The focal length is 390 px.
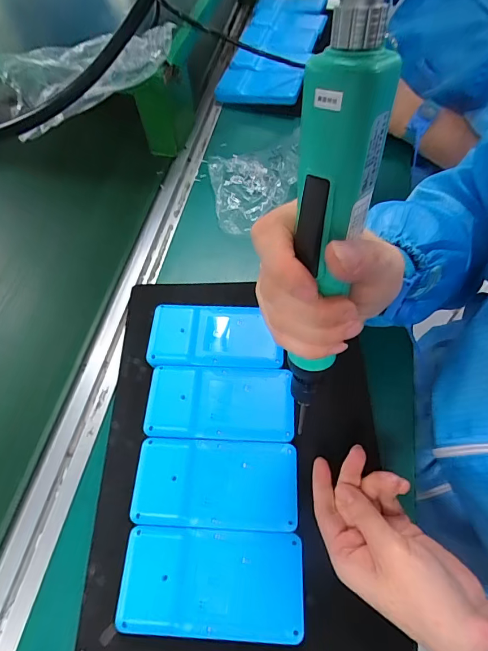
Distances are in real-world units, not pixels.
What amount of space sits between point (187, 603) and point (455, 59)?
65.2 cm

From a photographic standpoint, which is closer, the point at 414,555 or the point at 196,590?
the point at 414,555

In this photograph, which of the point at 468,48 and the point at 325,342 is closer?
the point at 325,342

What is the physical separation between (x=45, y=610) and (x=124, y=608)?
78mm

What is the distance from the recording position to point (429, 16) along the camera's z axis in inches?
19.80

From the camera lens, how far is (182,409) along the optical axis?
36.6 cm

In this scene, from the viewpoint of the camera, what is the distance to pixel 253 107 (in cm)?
64.2

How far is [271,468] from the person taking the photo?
0.34 m

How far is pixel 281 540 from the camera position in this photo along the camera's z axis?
310 millimetres

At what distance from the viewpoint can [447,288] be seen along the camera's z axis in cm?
29.6

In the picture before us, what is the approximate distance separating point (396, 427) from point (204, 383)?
0.19 m

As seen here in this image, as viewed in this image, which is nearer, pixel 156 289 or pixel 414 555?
pixel 414 555

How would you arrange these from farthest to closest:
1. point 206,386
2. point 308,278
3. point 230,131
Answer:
point 230,131 > point 206,386 > point 308,278

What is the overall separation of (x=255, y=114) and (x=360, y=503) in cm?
59.6

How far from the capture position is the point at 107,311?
1.523ft

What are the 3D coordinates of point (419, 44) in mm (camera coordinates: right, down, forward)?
(232, -371, 518)

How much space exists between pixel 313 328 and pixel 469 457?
183 mm

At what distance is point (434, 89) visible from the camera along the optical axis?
1.706ft

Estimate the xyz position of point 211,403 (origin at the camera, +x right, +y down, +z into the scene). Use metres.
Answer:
(-0.031, 0.074, 0.369)

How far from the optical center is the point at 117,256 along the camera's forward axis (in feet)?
2.37

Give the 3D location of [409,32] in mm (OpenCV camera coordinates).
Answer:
(218, -385, 515)

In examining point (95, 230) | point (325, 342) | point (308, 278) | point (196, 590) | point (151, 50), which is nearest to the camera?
point (308, 278)

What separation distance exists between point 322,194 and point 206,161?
1.516ft
